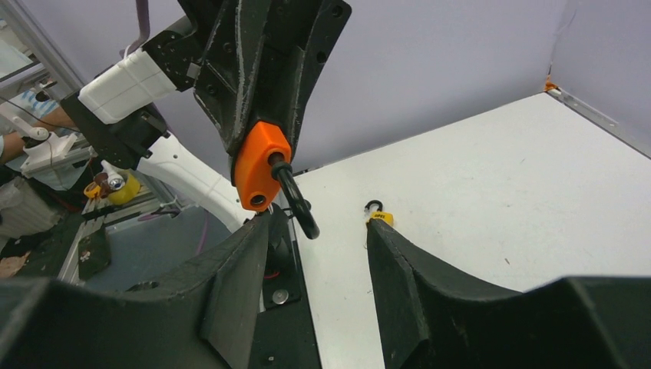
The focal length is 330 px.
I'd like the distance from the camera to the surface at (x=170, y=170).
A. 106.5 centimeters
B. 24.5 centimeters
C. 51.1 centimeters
C
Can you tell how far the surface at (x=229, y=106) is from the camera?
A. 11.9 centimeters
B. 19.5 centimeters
B
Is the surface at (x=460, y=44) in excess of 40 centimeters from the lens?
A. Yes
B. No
A
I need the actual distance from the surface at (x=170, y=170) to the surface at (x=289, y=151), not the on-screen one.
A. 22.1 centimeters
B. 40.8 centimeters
B
